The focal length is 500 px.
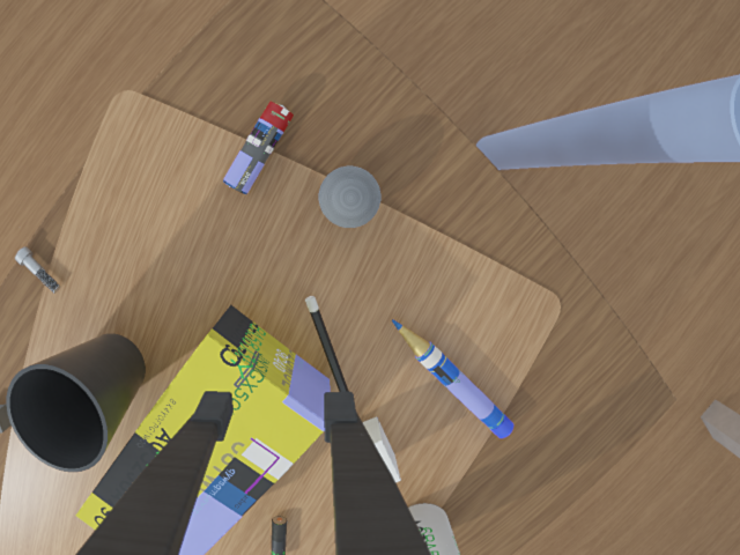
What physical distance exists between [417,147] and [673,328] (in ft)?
4.65

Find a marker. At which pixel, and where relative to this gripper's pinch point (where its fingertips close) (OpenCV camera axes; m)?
[457, 382], offset (0.100, 0.045, 0.244)

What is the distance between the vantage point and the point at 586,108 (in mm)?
1248

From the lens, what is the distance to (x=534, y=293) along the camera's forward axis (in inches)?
15.95

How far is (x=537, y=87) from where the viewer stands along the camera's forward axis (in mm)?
1227

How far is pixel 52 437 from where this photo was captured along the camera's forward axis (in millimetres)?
303

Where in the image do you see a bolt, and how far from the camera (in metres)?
[36,268], 0.353 metres

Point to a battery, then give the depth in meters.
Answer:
(258,147), 0.345 meters

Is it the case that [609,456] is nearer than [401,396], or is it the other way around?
[401,396]

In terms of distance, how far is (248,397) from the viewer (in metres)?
0.32

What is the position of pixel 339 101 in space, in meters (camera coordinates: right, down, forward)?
(-0.022, -0.135, 0.365)

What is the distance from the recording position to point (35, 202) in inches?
45.81

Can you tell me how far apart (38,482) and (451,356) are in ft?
1.42

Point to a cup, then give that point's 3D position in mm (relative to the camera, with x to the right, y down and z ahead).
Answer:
(67,409), at (-239, 106, 334)

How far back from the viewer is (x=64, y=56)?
109.5cm

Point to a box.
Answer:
(253, 436)

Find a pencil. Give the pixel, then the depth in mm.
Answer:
[326, 343], 390 mm

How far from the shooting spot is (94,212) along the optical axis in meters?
0.36

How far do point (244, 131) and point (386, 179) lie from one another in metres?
0.12

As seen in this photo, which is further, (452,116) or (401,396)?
(452,116)

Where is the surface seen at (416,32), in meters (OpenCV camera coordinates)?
(0.129, -0.630, 1.176)

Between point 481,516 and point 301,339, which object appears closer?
point 301,339

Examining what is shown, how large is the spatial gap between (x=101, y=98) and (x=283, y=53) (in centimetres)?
105.7
